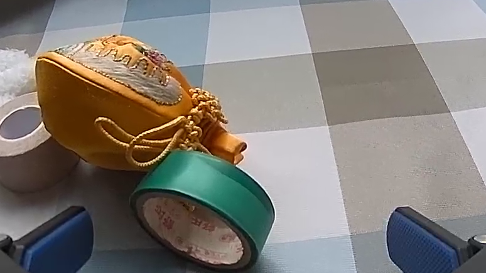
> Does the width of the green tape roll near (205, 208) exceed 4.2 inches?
Nope
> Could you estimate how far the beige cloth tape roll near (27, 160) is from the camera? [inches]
7.5 inches
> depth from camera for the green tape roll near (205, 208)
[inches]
5.4 inches
